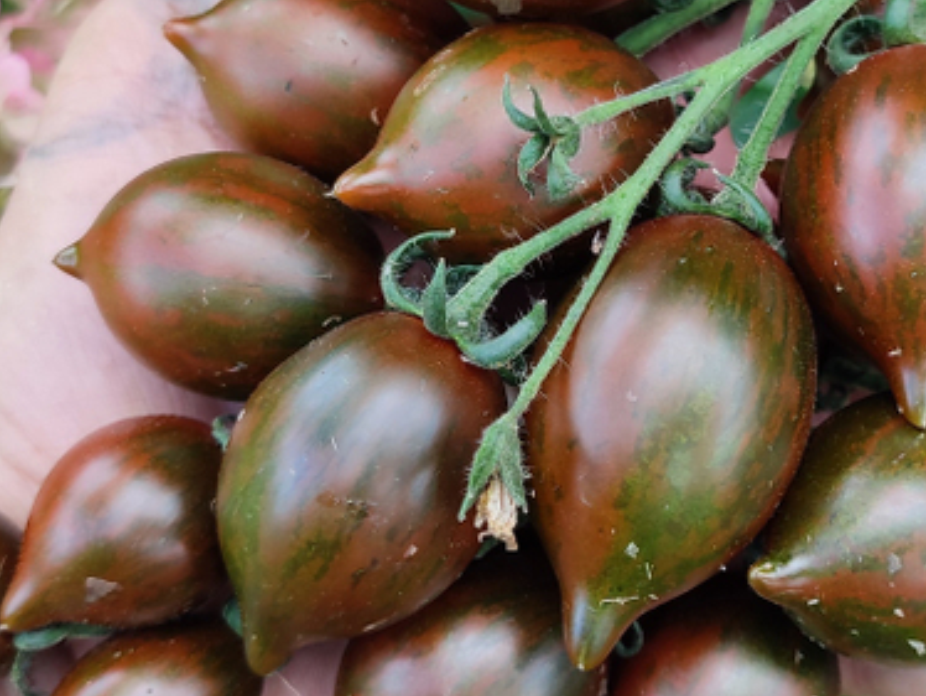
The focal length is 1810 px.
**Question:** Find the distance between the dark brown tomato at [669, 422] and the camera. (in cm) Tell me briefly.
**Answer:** In camera coordinates, the dark brown tomato at [669, 422] has a depth of 22.0 centimeters.

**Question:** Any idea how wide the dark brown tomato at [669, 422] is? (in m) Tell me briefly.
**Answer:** For the dark brown tomato at [669, 422], the width is 0.032 meters.

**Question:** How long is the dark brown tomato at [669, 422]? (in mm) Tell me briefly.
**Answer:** The physical length of the dark brown tomato at [669, 422] comes to roughly 58 millimeters.

